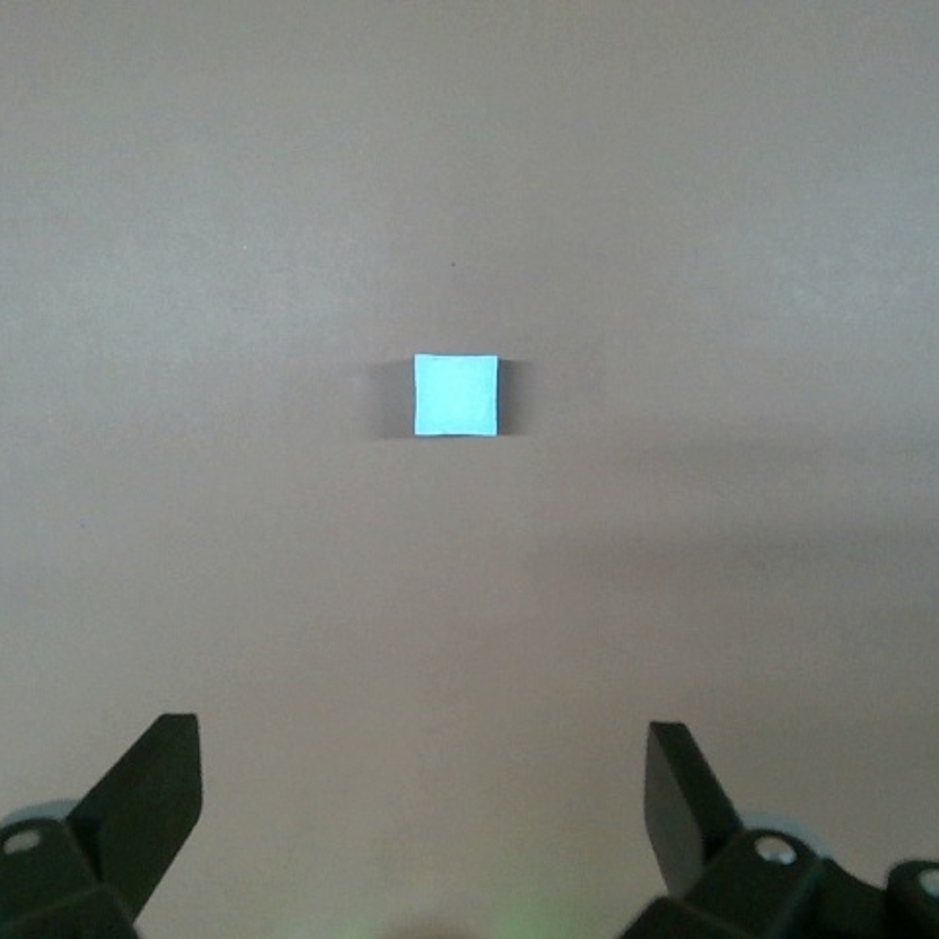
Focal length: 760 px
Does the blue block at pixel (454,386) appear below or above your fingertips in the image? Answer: Above.
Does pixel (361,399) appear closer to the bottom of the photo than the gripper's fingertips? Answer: No.
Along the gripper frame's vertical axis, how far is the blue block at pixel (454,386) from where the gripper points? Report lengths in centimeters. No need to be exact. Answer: Up: 9 cm.
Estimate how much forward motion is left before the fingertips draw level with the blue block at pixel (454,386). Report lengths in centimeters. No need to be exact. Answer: 40 cm.
